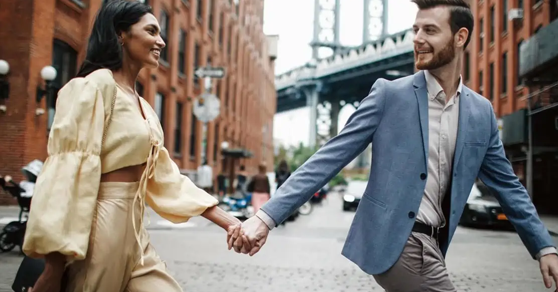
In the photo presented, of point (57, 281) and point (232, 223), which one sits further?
point (232, 223)

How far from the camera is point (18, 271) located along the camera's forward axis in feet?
7.50

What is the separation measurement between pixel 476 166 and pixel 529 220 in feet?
1.17

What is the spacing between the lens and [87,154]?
2.27 meters

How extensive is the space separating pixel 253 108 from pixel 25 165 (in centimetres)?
3926

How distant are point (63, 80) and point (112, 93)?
16.1m

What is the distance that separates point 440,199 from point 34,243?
173 cm

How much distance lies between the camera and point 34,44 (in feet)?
50.2

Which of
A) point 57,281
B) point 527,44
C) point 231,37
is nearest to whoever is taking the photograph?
point 57,281

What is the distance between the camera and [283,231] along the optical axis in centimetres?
1478

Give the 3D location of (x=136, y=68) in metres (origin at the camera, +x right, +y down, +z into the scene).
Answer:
(-0.67, -0.36, 2.69)

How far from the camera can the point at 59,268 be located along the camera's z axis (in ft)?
7.22

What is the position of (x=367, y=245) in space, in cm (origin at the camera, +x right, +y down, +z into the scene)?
(40, 44, 253)

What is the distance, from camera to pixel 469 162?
2.64 meters

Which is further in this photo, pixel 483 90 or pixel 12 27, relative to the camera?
pixel 483 90

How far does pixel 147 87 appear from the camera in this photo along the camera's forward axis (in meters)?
23.7

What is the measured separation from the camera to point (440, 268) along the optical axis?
2.43 meters

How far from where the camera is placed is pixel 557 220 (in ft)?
62.3

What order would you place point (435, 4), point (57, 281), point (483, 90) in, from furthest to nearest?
point (483, 90) > point (435, 4) > point (57, 281)

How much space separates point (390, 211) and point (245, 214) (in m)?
15.6

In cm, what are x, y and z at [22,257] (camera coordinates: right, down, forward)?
(-386, 167, 856)

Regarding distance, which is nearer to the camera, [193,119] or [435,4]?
[435,4]

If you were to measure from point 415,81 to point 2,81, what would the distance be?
14236mm
